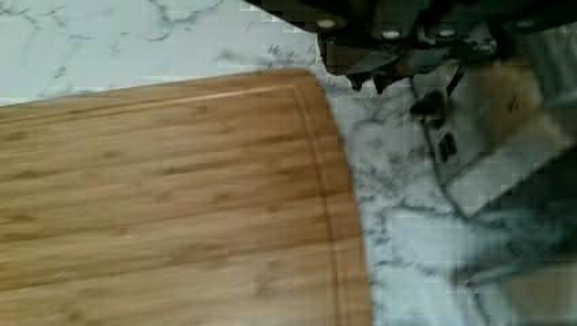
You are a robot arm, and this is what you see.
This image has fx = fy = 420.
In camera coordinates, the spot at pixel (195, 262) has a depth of thirty-two centimetres.
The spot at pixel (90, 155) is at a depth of thirty-five centimetres.
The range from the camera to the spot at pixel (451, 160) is thirty-one centimetres.
